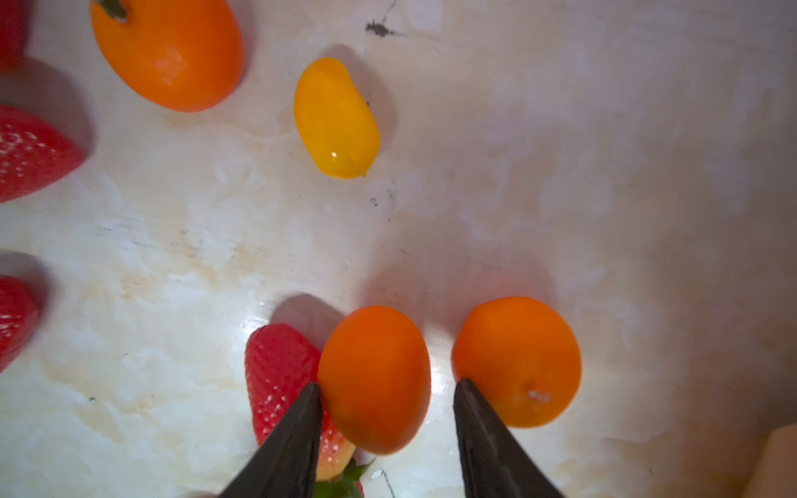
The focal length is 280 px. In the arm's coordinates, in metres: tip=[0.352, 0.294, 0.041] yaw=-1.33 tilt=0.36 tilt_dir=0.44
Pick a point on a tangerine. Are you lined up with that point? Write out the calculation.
Tangerine: at (374, 379)
Where the gripper would land: (390, 400)
Gap right in the picture: about -0.004 m
Gap up in the picture: about 0.012 m
Picture right, in the arm's axes = (cos(yaw), sin(yaw)) = (cos(-1.33), sin(-1.33)) = (0.238, -0.971)
Picture up, in the arm's axes = (-sin(yaw), cos(yaw)) = (0.971, 0.238)
Move = gap right * picture right + gap up * picture up = -0.004 * (0.238, -0.971) + 0.012 * (0.971, 0.238) = (0.011, 0.007) m
New position = tip + move = (0.352, 0.294) + (0.011, 0.007) = (0.363, 0.301) m
Distance to move = sqrt(0.011^2 + 0.007^2) = 0.013 m
Lined up (within 0.02 m)? 0.013 < 0.02, so yes
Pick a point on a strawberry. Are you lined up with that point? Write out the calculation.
Strawberry: at (281, 379)
Where the gripper would land: (390, 400)
Gap right in the picture: about -0.041 m
Gap up in the picture: about 0.002 m
Picture right, in the arm's axes = (cos(yaw), sin(yaw)) = (cos(-1.33), sin(-1.33)) = (0.238, -0.971)
Picture up, in the arm's axes = (-sin(yaw), cos(yaw)) = (0.971, 0.238)
Move = gap right * picture right + gap up * picture up = -0.041 * (0.238, -0.971) + 0.002 * (0.971, 0.238) = (-0.008, 0.040) m
New position = tip + move = (0.352, 0.294) + (-0.008, 0.040) = (0.344, 0.334) m
Distance to move = sqrt((-0.008)^2 + 0.040^2) = 0.041 m
Lined up (within 0.02 m)? 0.041 >= 0.02, so no
